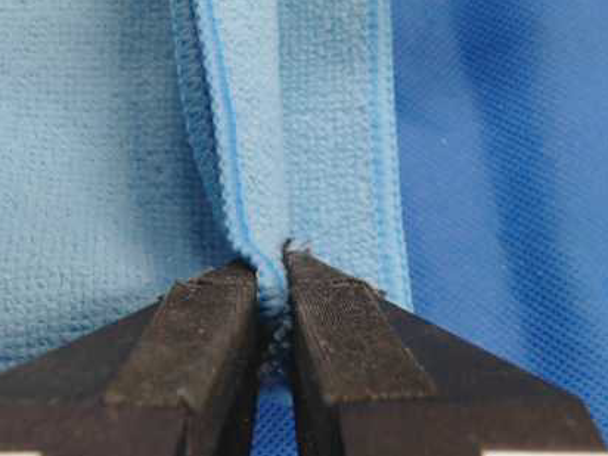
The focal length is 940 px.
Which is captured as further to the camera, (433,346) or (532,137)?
(532,137)

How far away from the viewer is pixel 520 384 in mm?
97

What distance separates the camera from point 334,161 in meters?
0.165

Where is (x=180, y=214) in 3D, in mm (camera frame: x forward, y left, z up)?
(156, 21, 2)

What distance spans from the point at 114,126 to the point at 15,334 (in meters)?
0.058

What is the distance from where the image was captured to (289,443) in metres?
0.165

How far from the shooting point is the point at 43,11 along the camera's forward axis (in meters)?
0.173

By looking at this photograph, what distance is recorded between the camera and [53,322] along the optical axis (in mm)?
124

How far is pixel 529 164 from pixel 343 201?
0.139 ft

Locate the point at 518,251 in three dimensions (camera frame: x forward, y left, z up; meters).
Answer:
(0.177, -0.040, -0.004)

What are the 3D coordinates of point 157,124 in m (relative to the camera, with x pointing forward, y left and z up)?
(0.163, 0.026, 0.018)

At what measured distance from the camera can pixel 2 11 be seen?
0.172 meters

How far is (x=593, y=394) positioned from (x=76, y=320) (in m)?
0.073

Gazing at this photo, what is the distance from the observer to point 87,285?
0.489 ft

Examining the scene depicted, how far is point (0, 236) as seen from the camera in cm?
15.2

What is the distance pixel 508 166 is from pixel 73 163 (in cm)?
8.2

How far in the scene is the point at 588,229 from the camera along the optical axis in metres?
0.179

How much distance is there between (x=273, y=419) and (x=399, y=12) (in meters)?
0.084

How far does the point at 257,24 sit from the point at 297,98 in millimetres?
15

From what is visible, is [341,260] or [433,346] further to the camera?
[341,260]

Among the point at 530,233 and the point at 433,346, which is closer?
the point at 433,346
